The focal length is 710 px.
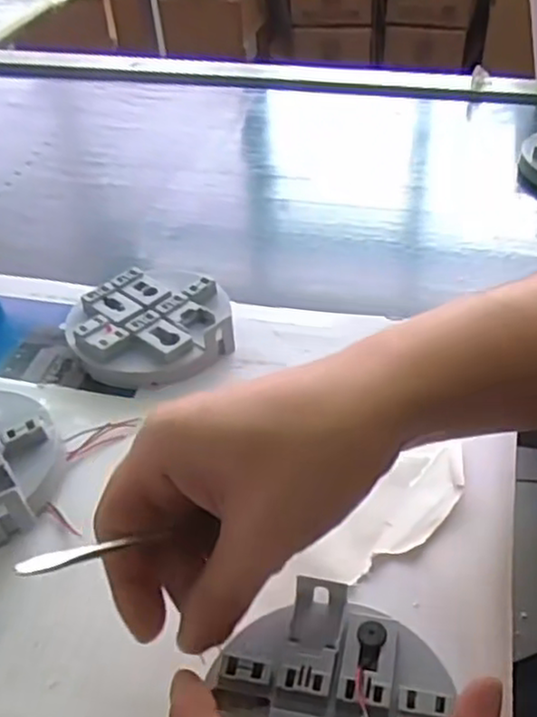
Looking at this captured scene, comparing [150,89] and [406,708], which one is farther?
[150,89]

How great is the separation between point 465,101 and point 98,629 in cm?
66.1

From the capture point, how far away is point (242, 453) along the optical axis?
242 mm

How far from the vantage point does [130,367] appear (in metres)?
0.42

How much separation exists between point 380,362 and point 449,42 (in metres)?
2.48

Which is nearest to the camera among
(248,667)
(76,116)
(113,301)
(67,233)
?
(248,667)

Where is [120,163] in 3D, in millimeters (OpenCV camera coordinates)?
(-137, -180, 685)

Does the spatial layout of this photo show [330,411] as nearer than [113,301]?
Yes

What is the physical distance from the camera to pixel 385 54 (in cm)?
251.4

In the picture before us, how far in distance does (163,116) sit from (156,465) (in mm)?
585

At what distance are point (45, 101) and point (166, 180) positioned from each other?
24.3 cm

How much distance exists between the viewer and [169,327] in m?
0.44

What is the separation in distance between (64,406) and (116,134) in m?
0.40

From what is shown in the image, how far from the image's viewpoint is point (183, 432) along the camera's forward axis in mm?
246

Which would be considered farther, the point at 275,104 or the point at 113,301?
the point at 275,104

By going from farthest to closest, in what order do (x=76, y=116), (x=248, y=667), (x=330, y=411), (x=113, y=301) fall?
1. (x=76, y=116)
2. (x=113, y=301)
3. (x=248, y=667)
4. (x=330, y=411)

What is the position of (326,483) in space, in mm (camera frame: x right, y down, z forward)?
(20, 44, 245)

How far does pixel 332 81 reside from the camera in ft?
2.68

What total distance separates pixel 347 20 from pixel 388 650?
8.133 feet

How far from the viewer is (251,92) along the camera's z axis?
796 mm

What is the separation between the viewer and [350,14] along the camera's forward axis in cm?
241.9

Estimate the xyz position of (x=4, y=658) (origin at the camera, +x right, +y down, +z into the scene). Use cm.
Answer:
(-11.4, 13.0, 30.2)

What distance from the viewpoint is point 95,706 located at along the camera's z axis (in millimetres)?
287
